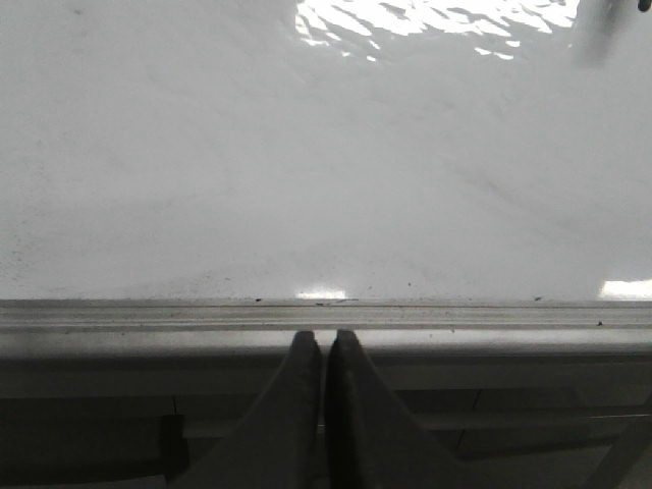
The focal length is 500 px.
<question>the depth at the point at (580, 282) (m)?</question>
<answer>Seen from the camera, the point at (580, 282) lies at a depth of 0.206 m.</answer>
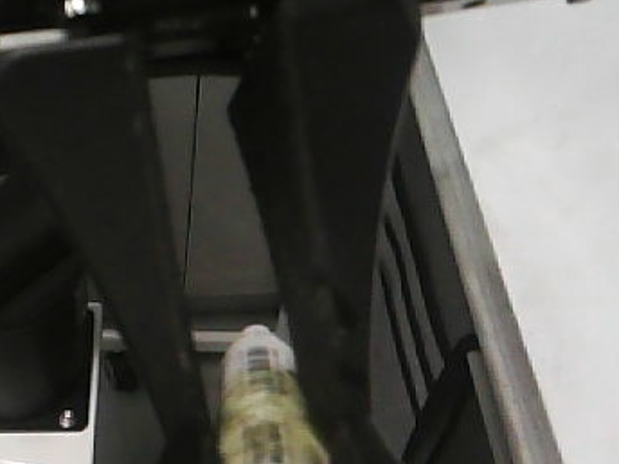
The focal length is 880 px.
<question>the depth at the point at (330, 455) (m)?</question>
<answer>Seen from the camera, the point at (330, 455) lies at a depth of 0.101 m.</answer>
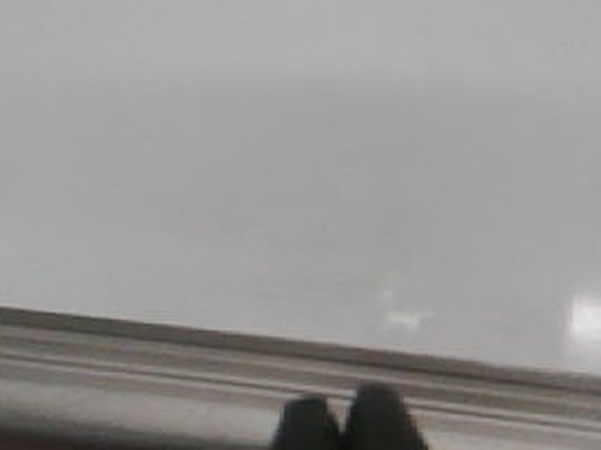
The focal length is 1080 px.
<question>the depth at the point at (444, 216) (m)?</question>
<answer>Seen from the camera, the point at (444, 216) lies at a depth of 0.191 m.</answer>
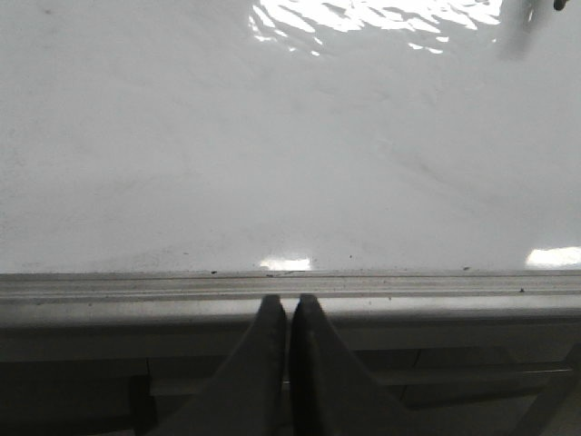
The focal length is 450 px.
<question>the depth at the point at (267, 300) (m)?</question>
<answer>Seen from the camera, the point at (267, 300) lies at a depth of 0.107 m.</answer>
